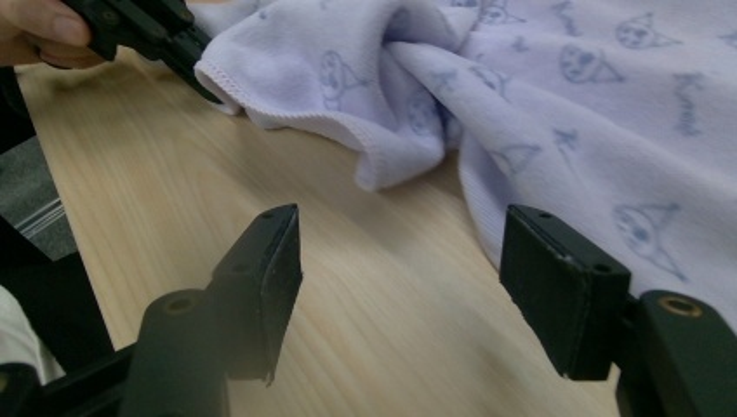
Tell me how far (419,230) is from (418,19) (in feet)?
0.340

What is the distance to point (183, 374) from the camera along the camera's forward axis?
0.052 meters

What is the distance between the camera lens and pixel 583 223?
0.421 feet

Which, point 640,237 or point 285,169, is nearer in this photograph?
point 640,237

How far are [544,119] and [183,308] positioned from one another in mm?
159

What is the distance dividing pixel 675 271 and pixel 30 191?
5.792 ft

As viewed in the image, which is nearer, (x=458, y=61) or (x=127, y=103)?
(x=458, y=61)

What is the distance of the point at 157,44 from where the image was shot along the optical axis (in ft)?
0.680

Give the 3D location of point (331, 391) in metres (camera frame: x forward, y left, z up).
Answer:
(0.133, 0.013, -0.065)

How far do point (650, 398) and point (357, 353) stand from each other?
95mm

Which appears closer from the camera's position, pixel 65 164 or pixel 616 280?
pixel 616 280

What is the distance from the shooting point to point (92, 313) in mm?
262

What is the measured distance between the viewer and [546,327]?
3.17 inches

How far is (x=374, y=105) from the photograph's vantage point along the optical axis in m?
0.180

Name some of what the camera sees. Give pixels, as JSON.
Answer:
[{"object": "cloth", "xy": [564, 105]}]

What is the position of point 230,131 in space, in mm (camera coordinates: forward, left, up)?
(224, 82, 46)

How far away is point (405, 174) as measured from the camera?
169 mm

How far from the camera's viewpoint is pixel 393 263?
0.517ft
